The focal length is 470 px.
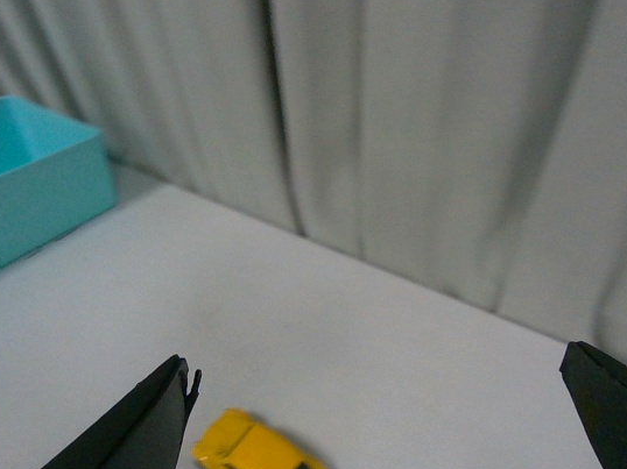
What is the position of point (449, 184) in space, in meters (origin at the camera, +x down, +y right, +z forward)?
(-0.039, 0.105, 0.360)

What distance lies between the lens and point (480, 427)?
0.35 m

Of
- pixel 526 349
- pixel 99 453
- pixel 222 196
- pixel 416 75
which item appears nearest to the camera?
pixel 99 453

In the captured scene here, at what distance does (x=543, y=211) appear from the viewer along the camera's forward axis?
1.032 ft

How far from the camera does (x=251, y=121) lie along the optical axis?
46.3 centimetres

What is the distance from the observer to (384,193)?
40.8 centimetres

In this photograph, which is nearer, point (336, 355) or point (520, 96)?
point (520, 96)

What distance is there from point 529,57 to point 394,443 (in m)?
0.28

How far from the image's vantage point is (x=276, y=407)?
1.215 feet

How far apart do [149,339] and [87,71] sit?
38.5cm

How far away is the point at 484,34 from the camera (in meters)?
0.28

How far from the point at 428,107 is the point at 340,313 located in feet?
0.70

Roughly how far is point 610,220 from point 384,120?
16.9 centimetres

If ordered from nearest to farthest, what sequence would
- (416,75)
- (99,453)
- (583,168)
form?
(99,453) → (583,168) → (416,75)

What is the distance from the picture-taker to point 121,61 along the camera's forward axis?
546 millimetres

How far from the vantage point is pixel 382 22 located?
310 millimetres

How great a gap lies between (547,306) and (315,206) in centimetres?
24.1

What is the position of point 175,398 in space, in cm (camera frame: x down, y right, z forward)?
(3.3, -2.8, 9.3)

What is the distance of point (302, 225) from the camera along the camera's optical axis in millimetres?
537

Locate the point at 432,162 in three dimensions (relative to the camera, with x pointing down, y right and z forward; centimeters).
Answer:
(-5.5, 9.1, 35.6)

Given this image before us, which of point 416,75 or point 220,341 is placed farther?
point 220,341

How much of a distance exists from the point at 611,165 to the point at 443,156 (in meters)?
0.11

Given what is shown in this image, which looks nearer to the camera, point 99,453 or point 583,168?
point 99,453
